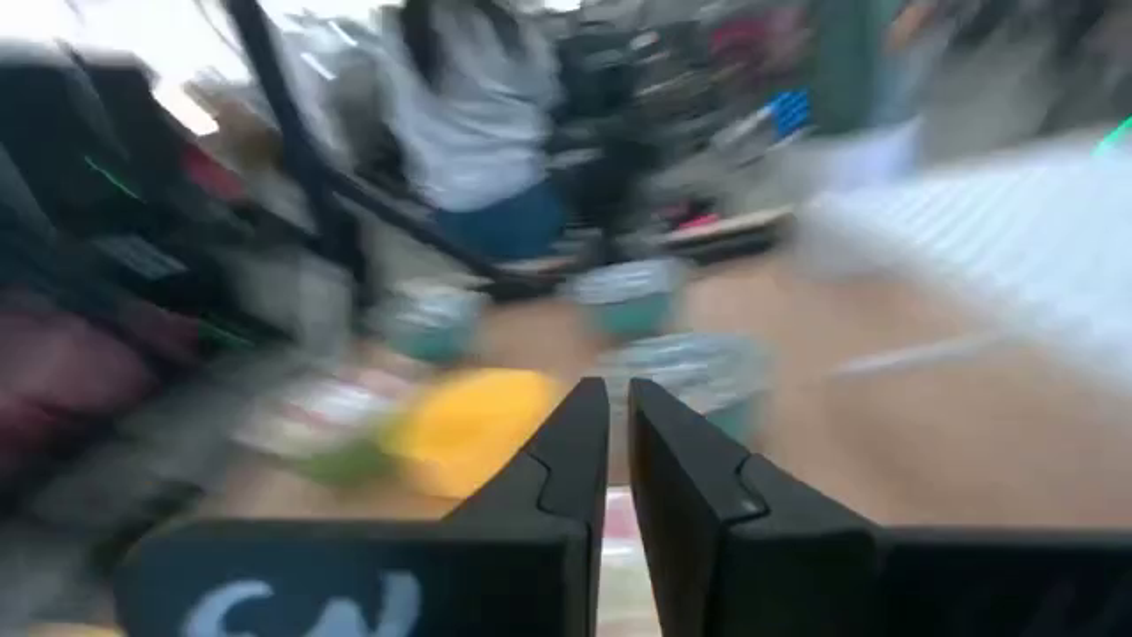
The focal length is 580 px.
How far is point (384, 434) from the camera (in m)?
0.50
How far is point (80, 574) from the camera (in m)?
0.42
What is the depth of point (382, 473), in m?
0.48
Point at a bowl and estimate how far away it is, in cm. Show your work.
Pixel: (627, 292)
Edges: (583, 307), (677, 293)
Size in the image = sqrt((677 - 583)**2 + (307 - 293)**2) = 95 px
Real size ~ 10.6 cm
Distance from the camera = focal length * real size / size in the image = 580 * 10.6 / 95 = 64.7 cm
